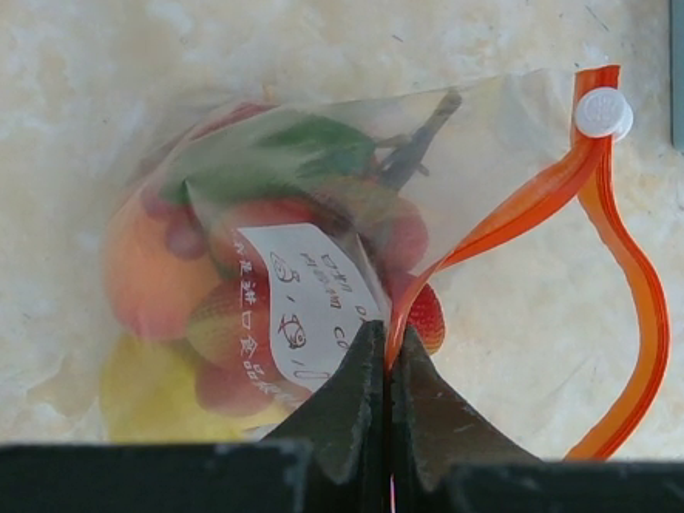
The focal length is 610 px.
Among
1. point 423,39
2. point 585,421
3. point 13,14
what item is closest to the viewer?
point 13,14

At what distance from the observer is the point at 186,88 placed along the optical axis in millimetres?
349

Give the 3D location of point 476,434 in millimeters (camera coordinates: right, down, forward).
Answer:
(19, 25, 83)

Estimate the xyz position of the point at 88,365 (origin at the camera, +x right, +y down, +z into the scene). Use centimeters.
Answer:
(-13.6, 5.9, 33.5)

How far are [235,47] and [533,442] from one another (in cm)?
31.6

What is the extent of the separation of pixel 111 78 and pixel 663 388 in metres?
0.419

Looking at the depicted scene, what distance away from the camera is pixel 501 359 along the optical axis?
39.4 centimetres

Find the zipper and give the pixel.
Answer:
(644,289)

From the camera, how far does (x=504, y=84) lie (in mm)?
392

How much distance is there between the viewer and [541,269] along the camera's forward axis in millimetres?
401

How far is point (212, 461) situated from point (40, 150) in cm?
34.0

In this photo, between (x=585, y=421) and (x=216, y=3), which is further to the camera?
(x=585, y=421)

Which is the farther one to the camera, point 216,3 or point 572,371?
point 572,371

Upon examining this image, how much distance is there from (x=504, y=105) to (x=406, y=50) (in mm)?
72

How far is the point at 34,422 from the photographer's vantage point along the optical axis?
329mm

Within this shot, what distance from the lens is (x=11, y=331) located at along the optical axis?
327 millimetres

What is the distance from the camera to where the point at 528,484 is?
3.2 centimetres

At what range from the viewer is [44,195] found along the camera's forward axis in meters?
0.331
